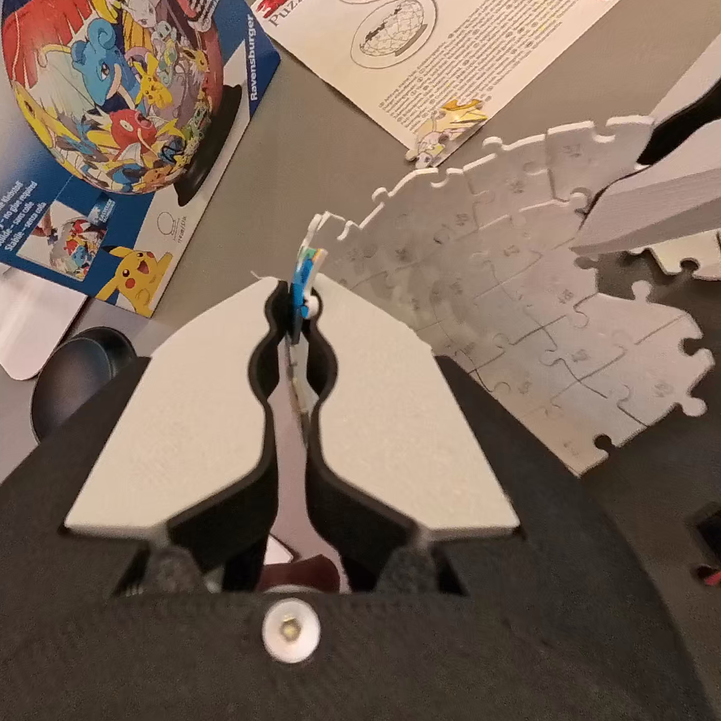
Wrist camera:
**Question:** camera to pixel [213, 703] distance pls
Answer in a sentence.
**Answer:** The camera is separated from pixel [213, 703] by 4.6 cm.

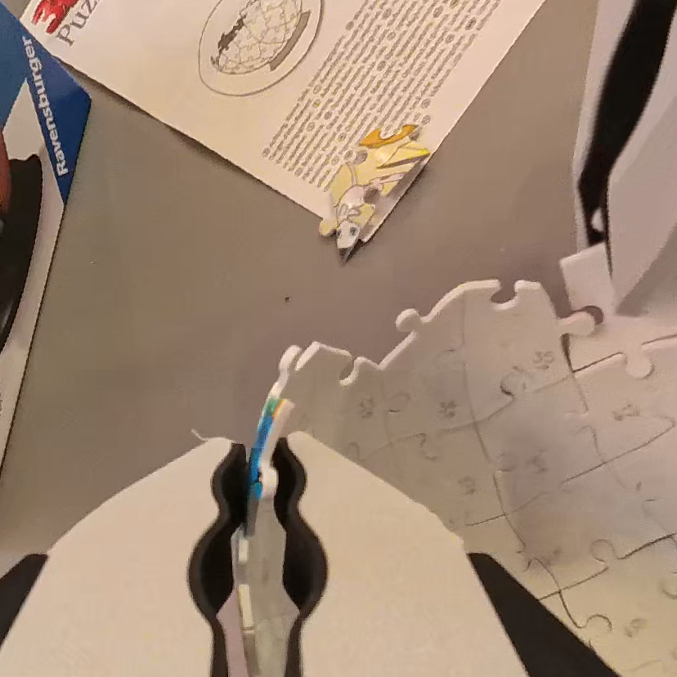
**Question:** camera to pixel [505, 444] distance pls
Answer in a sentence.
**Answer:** The camera is separated from pixel [505, 444] by 16.5 cm.

